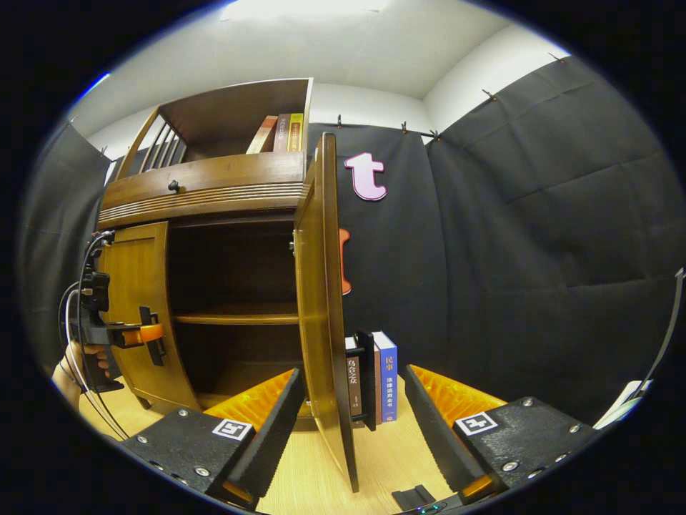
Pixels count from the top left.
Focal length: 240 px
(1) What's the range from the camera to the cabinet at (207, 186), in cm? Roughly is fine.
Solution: 40 cm
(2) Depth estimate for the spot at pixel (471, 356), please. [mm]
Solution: 801 mm
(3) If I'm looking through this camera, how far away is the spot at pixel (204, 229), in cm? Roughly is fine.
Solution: 48 cm
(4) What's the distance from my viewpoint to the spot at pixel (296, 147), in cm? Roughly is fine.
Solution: 62 cm
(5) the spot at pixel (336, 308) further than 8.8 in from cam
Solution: no
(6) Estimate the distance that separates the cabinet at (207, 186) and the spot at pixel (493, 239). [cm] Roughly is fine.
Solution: 99 cm
